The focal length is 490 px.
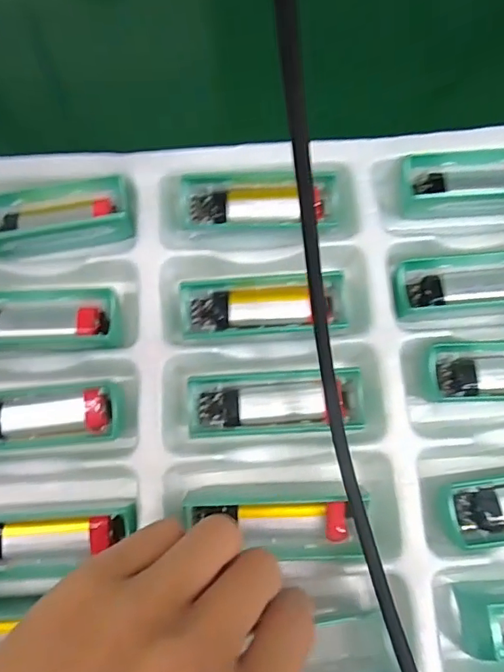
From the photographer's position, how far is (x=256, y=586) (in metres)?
0.168

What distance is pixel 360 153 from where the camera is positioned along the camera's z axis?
0.263 m

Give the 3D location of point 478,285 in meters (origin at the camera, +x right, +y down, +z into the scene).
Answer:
(0.110, -0.025, 0.239)

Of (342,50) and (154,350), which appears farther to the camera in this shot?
(342,50)

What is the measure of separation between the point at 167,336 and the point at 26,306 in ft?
0.237

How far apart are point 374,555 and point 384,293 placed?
11.7 centimetres

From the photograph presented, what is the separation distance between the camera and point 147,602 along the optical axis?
14.7 centimetres

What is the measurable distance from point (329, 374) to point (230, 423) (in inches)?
2.23

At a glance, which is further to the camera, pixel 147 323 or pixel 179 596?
pixel 147 323

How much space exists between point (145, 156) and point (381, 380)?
16.2 centimetres

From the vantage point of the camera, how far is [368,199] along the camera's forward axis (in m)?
0.253

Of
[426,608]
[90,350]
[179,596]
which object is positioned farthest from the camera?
[90,350]

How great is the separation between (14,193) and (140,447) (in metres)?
0.148

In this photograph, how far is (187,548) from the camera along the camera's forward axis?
165mm

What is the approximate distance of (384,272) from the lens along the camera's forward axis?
0.241m

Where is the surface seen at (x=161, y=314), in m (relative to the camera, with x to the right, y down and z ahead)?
(-0.044, -0.011, 0.240)

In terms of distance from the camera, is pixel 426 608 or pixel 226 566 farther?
pixel 426 608

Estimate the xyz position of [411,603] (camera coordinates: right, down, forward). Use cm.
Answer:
(6.6, 11.1, 20.4)

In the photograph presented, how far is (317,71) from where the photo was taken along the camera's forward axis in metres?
0.975

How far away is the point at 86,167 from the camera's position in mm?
252

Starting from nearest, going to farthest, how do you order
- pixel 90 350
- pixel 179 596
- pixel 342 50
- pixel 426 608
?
pixel 179 596
pixel 426 608
pixel 90 350
pixel 342 50

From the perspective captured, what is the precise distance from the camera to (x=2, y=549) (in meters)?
0.214

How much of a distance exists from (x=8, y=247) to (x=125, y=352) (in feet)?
0.279
